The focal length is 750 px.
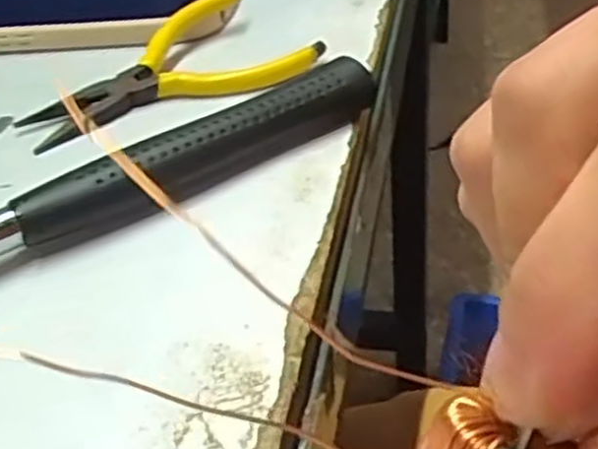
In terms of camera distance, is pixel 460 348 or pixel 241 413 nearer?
pixel 241 413

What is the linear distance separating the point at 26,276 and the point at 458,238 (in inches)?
49.53

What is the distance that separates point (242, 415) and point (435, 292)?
3.597 feet

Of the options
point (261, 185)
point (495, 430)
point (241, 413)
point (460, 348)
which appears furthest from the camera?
point (460, 348)

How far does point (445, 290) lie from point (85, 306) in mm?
1073

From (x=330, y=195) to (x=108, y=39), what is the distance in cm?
16.7

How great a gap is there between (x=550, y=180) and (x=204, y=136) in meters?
0.15

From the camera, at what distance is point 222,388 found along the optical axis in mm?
179

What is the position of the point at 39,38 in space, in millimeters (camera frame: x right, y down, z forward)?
(-124, -89, 350)

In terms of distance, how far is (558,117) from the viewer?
10.7cm

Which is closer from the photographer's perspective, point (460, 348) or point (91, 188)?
point (91, 188)

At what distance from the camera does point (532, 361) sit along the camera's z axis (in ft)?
0.34

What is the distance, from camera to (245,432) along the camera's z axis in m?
0.17

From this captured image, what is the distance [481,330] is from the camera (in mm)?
979

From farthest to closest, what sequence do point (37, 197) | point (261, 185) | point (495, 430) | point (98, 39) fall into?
point (98, 39) → point (261, 185) → point (37, 197) → point (495, 430)

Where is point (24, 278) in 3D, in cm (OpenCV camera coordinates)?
(-8.1, 1.6, 21.8)

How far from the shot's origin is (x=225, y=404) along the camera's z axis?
0.577 feet

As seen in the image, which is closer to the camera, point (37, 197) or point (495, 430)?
point (495, 430)

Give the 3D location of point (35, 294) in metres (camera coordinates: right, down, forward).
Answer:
(-0.076, 0.020, 0.216)

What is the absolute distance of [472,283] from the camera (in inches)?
49.60

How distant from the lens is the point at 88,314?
216mm

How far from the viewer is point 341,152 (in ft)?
0.86

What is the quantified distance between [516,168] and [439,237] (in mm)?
1327
